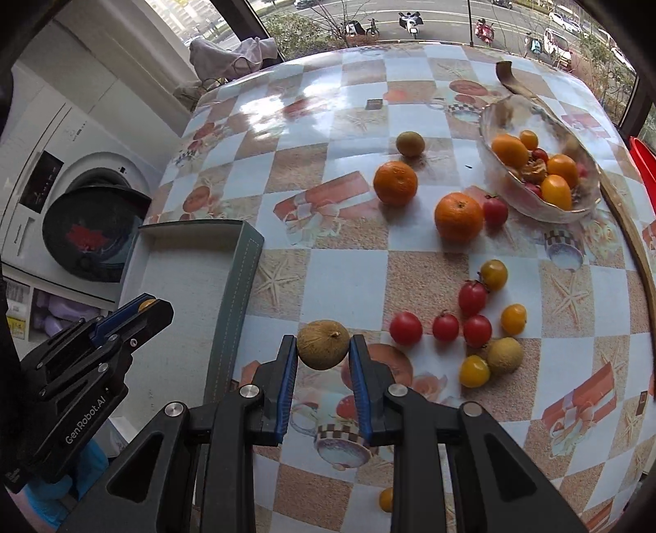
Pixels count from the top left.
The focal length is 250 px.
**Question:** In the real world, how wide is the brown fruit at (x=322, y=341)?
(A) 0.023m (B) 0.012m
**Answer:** (A)

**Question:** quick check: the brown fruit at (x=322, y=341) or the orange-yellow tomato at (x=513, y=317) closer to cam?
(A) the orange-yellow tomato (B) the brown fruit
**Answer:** (B)

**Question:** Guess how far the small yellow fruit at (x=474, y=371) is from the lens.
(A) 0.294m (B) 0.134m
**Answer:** (B)

